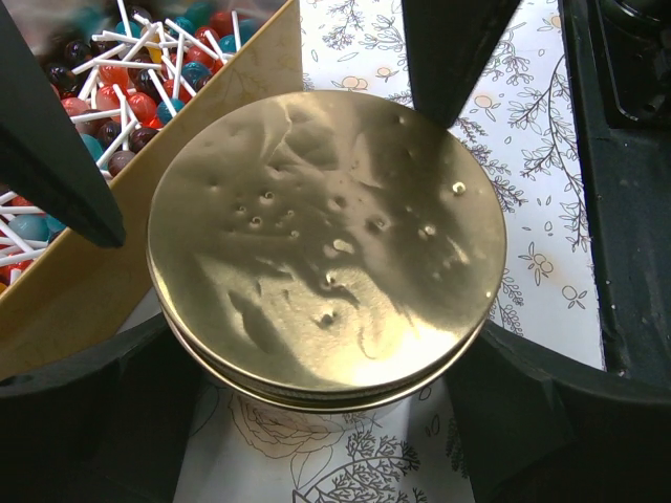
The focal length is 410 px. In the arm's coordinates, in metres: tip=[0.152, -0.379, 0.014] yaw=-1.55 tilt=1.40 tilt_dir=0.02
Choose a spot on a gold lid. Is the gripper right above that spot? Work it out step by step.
Gold lid: pixel (327, 248)
Going straight down, the gripper lands at: (323, 305)
Gap right in the image ≈ 0.000 m
Gap up in the image ≈ -0.013 m, after correcting for the viewing angle (in raw pixels, the point is above the landing spot)
Image right, in the arm's axes = (cos(yaw), sin(yaw)) = (cos(-1.55), sin(-1.55)) = (0.021, -1.000)
Image up, in the arm's axes = (-sin(yaw), cos(yaw)) = (1.000, 0.021)
Move = gap right × image right + gap up × image up = 0.000 × (0.021, -1.000) + (-0.013) × (1.000, 0.021) = (-0.013, 0.000) m
Goal = tip + move = (0.152, -0.379) + (-0.013, 0.000) = (0.139, -0.379) m
Length of the move = √((-0.013)² + 0.000²) = 0.013 m
Lined up (within 0.02 m)? 0.013 < 0.02, so yes
